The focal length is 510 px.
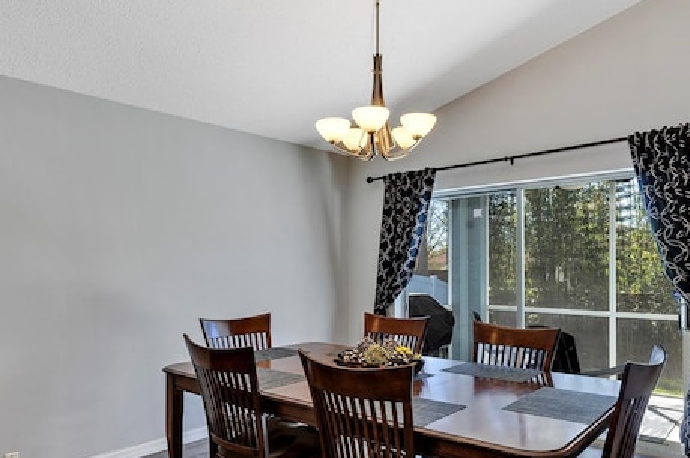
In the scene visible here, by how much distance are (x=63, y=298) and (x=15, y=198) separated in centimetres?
64

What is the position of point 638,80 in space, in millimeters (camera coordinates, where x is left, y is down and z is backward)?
(-1989, -1006, -3389)

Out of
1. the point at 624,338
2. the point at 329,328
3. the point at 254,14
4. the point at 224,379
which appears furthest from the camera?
the point at 329,328

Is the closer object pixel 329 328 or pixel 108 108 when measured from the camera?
pixel 108 108

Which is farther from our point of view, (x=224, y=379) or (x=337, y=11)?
(x=337, y=11)

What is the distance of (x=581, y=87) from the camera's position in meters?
3.65

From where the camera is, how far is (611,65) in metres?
3.52

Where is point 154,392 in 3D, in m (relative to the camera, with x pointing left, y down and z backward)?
(1.35, 1.17, -3.67)

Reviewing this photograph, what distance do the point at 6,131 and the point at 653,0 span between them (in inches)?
162

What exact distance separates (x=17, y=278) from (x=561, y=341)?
3.48 metres

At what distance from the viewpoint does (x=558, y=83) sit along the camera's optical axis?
3.77 m

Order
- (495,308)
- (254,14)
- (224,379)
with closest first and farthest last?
(224,379) → (254,14) → (495,308)

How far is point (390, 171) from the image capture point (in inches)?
193

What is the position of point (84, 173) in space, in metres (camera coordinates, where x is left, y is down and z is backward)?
(1.66, -0.35, -3.46)

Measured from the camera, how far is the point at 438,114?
15.0 feet

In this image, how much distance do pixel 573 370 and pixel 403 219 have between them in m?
1.90

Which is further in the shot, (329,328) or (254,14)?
(329,328)

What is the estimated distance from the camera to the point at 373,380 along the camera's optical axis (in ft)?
5.42

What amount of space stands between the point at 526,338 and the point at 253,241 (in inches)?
98.1

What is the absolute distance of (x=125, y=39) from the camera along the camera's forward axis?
299 cm

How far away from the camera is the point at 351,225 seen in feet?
16.9

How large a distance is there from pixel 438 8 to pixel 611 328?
2506 mm

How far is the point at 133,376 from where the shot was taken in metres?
3.58
